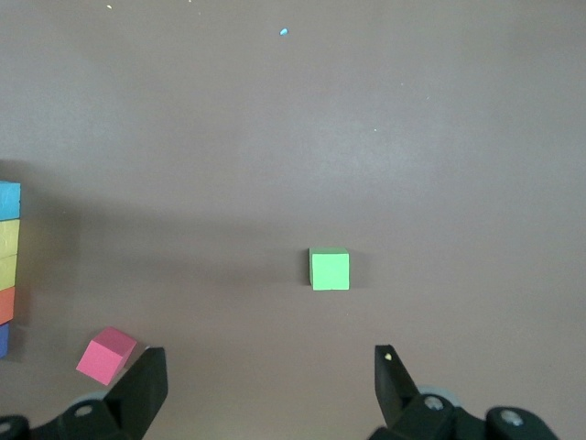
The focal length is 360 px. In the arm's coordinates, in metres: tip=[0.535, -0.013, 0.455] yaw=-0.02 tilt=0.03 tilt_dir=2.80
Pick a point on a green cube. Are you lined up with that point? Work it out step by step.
Green cube: pixel (328, 261)
Going straight down, the gripper lands at: (293, 227)
Offset right in the image ≈ 0.057 m
Offset up in the image ≈ -0.048 m
Image right, in the arm's axes = (cos(yaw), sin(yaw)) = (cos(-0.02), sin(-0.02)) = (1.000, -0.020)
Image up, in the arm's axes = (-sin(yaw), cos(yaw)) = (0.020, 1.000)
Move = offset right · image right + offset up · image up = 0.057 · (1.000, -0.020) + (-0.048) · (0.020, 1.000) = (0.056, -0.049) m
Target = tip + move = (0.535, -0.013) + (0.056, -0.049) = (0.591, -0.062) m
Distance to move = √(0.056² + (-0.049)²) = 0.074 m
Lined up (within 0.02 m)? 0.074 ≥ 0.02, so no
